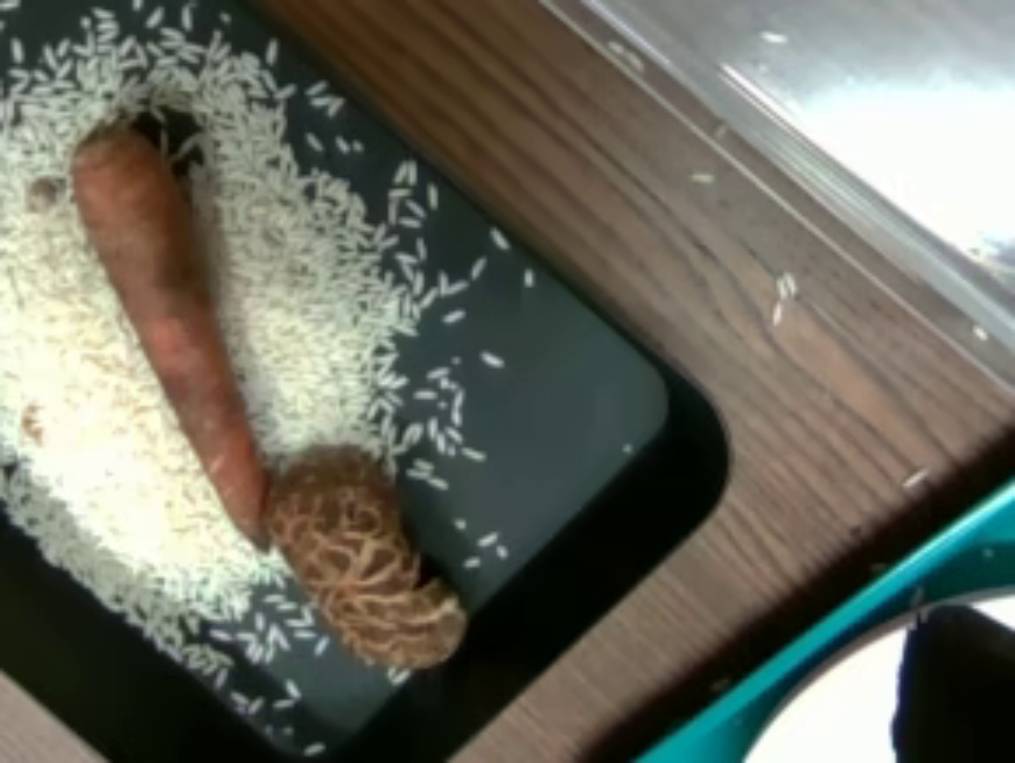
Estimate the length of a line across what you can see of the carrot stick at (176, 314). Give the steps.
True size ≈ 12.1 cm
Opposite edges: (103, 131), (265, 537)
Apparent size = sqrt((265 - 103)^2 + (537 - 131)^2) = 437 px
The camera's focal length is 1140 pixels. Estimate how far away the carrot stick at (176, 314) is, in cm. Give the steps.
Depth = focal length * true size / apparent size = 1140 * 12.1 / 437 = 31.6 cm
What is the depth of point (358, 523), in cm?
30.3
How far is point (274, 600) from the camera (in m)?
0.34
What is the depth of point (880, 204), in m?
0.29
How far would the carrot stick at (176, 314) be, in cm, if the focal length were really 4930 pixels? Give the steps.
Depth = focal length * true size / apparent size = 4930 * 12.1 / 437 = 136.5 cm
